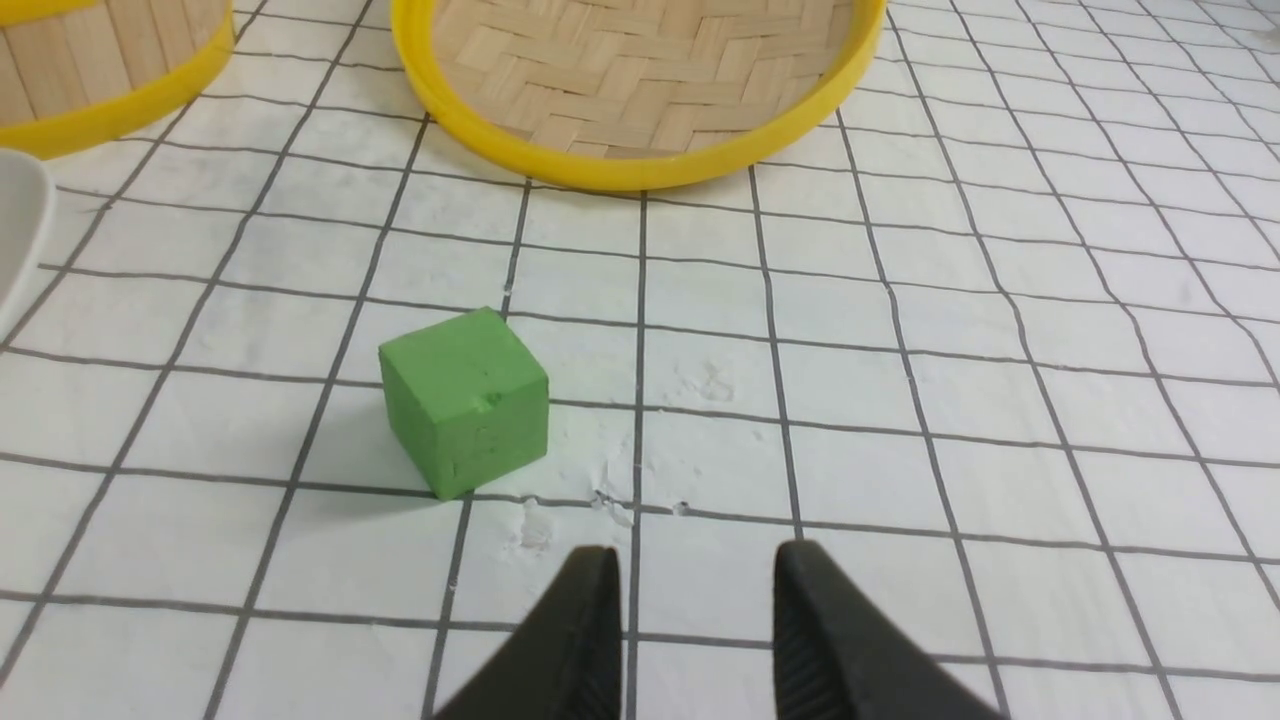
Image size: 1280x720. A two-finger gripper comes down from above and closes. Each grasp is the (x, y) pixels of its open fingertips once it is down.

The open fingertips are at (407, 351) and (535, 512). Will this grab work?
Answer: Yes

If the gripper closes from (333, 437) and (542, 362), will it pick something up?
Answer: Yes

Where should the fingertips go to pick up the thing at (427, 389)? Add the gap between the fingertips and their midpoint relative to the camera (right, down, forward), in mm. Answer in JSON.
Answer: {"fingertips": [[360, 480], [554, 380]], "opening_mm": 66, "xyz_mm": [-57, 15, 264]}

